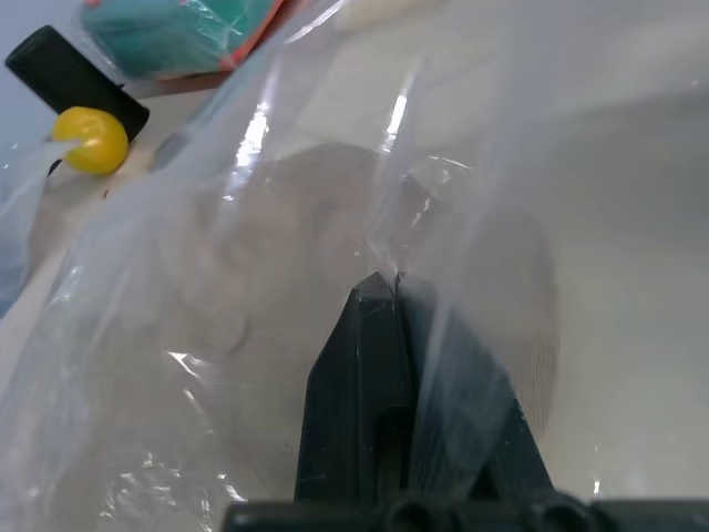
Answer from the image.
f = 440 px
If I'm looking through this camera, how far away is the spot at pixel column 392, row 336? about 71 mm
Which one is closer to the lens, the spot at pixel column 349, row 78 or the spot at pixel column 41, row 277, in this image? the spot at pixel column 349, row 78
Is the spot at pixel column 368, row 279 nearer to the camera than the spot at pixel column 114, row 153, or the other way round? the spot at pixel column 368, row 279
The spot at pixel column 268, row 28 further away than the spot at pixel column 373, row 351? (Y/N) Y
